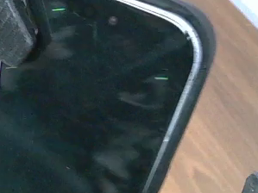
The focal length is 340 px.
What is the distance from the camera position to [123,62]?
10.5 cm

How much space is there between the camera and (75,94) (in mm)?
117

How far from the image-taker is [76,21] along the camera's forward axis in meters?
0.107

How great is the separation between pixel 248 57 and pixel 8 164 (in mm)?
445

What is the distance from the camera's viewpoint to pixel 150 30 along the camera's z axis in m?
0.098

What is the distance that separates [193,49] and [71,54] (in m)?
0.040

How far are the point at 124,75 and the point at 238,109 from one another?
1.290 ft

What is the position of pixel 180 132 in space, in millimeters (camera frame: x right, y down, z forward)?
(15, 11, 106)

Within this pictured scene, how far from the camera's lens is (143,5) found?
3.81 inches

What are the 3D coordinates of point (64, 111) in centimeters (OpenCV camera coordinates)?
(-2.4, 0.5, 12.2)

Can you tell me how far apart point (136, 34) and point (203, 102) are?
0.381 meters

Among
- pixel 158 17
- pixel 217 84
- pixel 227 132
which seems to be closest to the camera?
pixel 158 17

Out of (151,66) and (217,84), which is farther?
(217,84)

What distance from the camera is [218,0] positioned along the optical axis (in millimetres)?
563

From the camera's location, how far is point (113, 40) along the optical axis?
10.4cm

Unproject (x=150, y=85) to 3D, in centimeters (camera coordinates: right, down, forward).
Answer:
(0.6, -0.3, 10.4)

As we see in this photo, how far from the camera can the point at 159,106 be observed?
0.104 metres

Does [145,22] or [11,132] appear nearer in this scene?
[145,22]

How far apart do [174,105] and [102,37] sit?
3.0cm

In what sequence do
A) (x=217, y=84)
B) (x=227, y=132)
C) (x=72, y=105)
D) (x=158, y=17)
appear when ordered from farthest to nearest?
(x=217, y=84) > (x=227, y=132) > (x=72, y=105) > (x=158, y=17)

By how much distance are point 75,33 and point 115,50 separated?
0.015 metres

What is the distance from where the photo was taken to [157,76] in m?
0.102
